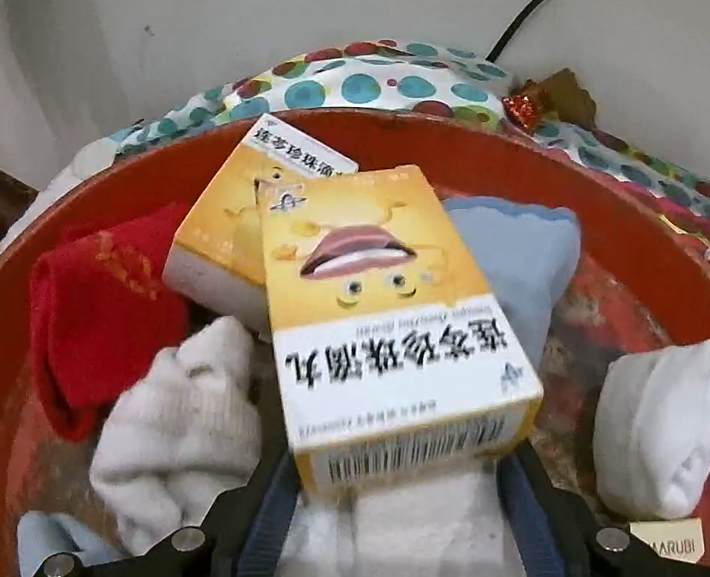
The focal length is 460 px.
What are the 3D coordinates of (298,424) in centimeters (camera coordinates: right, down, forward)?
(-1.0, 2.4, 8.0)

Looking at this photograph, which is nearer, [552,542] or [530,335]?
[552,542]

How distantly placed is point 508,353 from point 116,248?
5.12 inches

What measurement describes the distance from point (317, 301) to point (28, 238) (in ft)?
0.482

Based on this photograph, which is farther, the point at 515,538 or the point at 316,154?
the point at 316,154

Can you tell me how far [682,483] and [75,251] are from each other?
196 mm

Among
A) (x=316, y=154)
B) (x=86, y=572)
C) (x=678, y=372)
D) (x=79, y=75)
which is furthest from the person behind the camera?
(x=79, y=75)

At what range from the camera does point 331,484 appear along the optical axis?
0.290ft

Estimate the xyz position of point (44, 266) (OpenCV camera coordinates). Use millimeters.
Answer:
(-99, -9, 122)

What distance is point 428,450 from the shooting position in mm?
87

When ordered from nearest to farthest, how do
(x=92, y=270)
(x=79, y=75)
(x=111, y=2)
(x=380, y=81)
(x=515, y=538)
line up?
(x=515, y=538), (x=92, y=270), (x=380, y=81), (x=111, y=2), (x=79, y=75)

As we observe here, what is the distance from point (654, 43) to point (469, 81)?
148mm

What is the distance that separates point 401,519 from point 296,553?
25 mm

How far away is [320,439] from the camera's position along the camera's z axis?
7.8 cm

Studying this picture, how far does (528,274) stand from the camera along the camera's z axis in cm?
14.2

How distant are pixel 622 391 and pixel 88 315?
0.556ft

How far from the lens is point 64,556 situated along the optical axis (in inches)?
2.58

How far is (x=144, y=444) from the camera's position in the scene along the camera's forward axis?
105mm

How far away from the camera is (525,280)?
0.458 ft

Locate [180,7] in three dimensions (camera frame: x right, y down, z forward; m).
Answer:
(-0.217, -0.342, 0.455)

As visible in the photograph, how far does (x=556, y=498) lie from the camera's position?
0.081 metres

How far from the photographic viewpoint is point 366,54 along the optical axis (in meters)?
0.313
